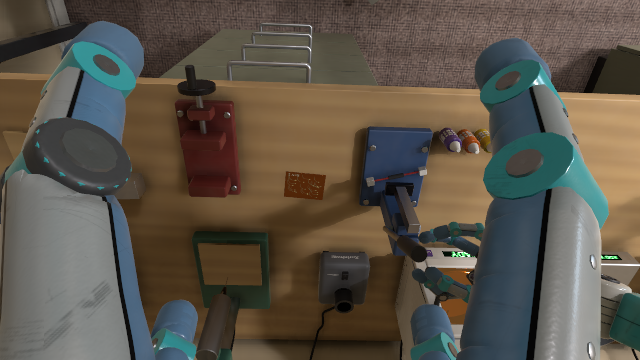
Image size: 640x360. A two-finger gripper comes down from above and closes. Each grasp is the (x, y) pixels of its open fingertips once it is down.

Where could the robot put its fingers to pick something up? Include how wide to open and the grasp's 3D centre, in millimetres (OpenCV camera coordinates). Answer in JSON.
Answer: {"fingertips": [[447, 159], [456, 124]], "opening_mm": 69, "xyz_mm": [235, -67, 650]}

